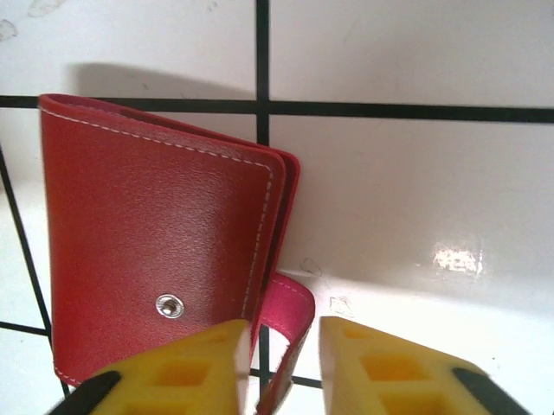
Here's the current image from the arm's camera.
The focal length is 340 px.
Quick one: the surface at (47, 396) nearer the lens than the surface at (402, 277)? Answer: no
Between the surface at (503, 60) and the worktop at pixel (407, 174), how far is it? Reply in plain English. Answer: Close to 3.4 cm.
Can you tell how far the worktop at pixel (407, 174) is from the camera? Reply in plain English. Answer: Looks like 9.5 cm.
Farther one, the surface at (255, 361) or the surface at (108, 137)? Reply in plain English. Answer: It's the surface at (255, 361).
Say whether the surface at (408, 296) is located less than 7 cm from the camera that shot this. Answer: no
Give the depth of the surface at (503, 60) relative to the camera. Reply in plain English. Answer: Depth: 8.1 cm.
Check whether the distance from the camera to the surface at (293, 183) is below 19 cm. Answer: yes
How far is the surface at (255, 361) located from the surface at (293, 183)? Reply in plain English. Answer: That's roughly 7.4 cm.
